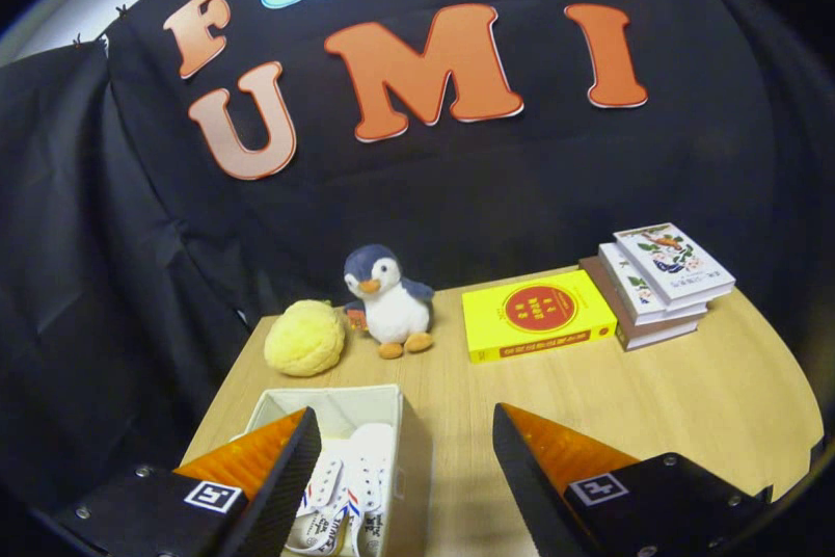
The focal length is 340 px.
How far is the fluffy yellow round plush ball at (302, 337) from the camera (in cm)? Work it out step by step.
True size ≈ 14.2 cm
Endpoints: (269, 330), (344, 346)
Size in pixels = √((344 - 269)² + (346 - 330)²) = 77 px
Distance from the camera = focal length · true size / size in pixels = 340 · 14.2 / 77 = 62.7 cm
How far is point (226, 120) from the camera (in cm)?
69.9
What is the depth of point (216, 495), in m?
0.064
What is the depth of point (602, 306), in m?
0.536
